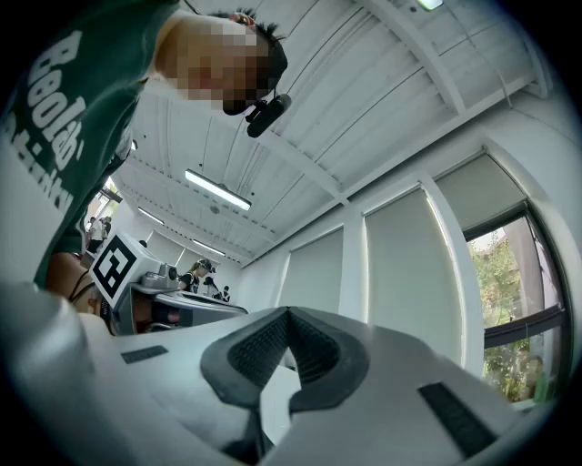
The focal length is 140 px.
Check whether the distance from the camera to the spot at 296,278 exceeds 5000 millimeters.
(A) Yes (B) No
(B) No

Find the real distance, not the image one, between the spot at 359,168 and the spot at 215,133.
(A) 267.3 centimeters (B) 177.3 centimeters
(B) 177.3 centimeters

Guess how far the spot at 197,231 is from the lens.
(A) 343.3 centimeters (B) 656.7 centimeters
(A) 343.3 centimeters

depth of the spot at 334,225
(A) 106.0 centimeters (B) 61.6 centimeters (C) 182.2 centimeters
(C) 182.2 centimeters

